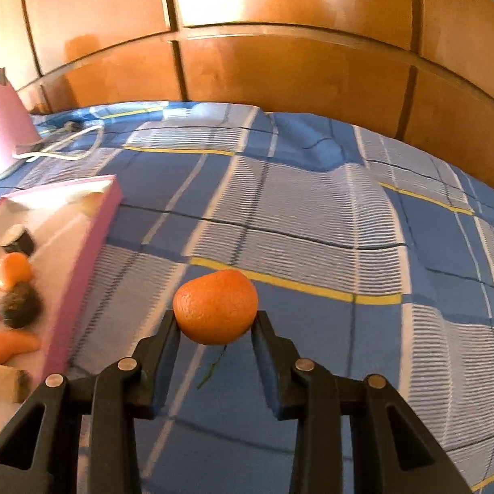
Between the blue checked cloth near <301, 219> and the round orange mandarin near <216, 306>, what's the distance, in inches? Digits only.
5.3
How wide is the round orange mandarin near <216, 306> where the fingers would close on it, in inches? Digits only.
1.5
